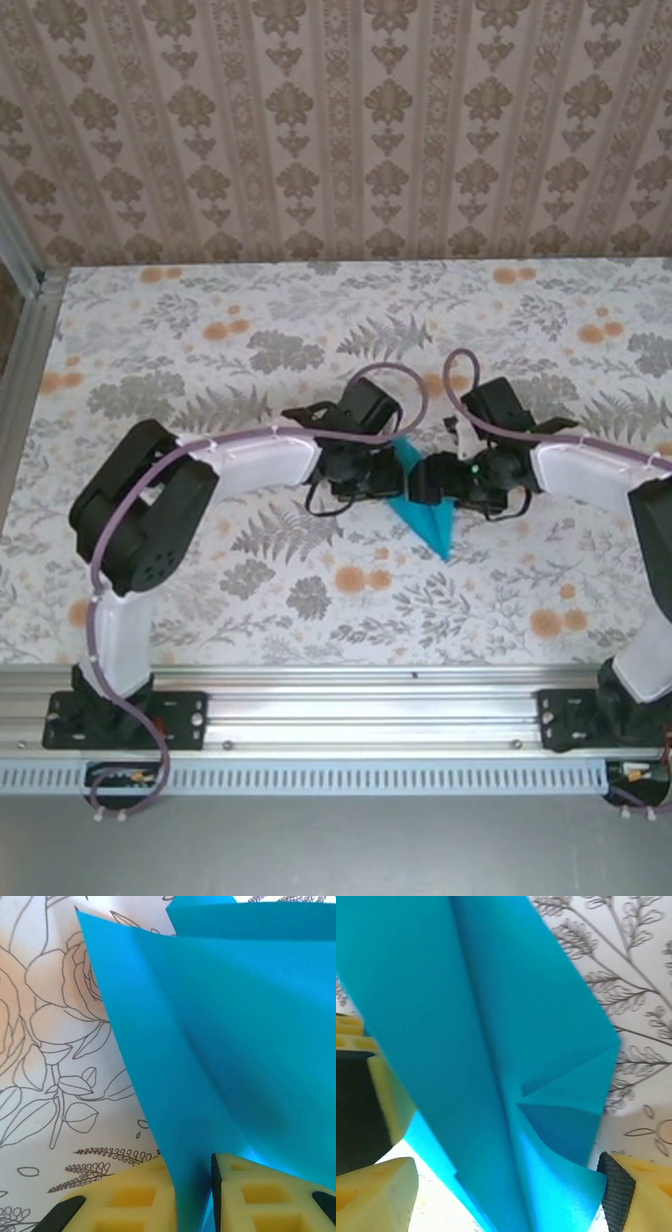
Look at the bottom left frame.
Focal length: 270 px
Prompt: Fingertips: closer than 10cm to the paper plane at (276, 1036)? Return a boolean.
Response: True

